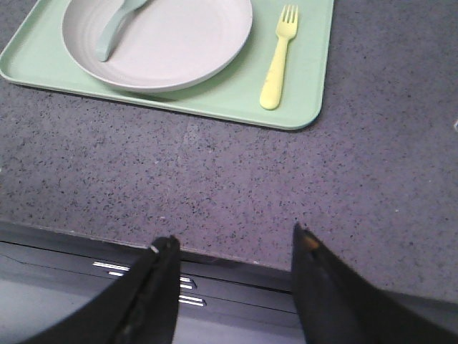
For the gripper to line up with the green tray @ 36,60, what vertical move in the tool frame is needed? Report lengths in cm.
Answer: I'd say 3.7 cm up.
vertical offset of the plate @ 175,43 from the tool axis in the gripper's frame? Report lengths in cm.
Answer: Moving 5.7 cm up aligns it.
sideways move needed to align with the plate @ 175,43? Report lengths in cm.
Answer: Maybe 6.8 cm to the left.
How far must the arm move sideways so the gripper is aligned with the green tray @ 36,60? Report lengths in cm.
Answer: It comes to 23.3 cm to the left.
